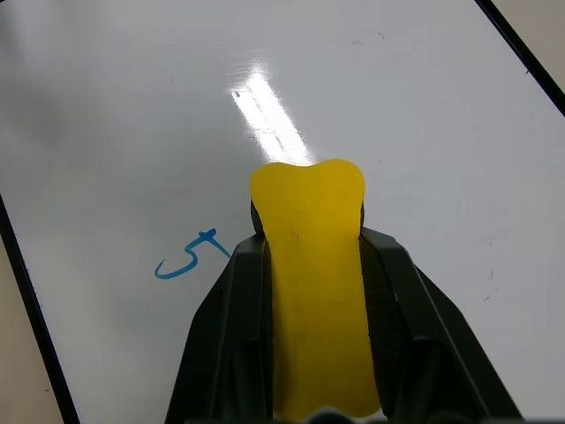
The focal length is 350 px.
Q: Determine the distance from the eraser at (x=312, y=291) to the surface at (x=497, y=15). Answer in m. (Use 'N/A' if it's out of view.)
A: Around 0.142m
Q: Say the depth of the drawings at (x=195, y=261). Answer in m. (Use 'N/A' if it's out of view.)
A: Around 0.129m
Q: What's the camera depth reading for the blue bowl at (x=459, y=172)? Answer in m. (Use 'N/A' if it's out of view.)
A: N/A
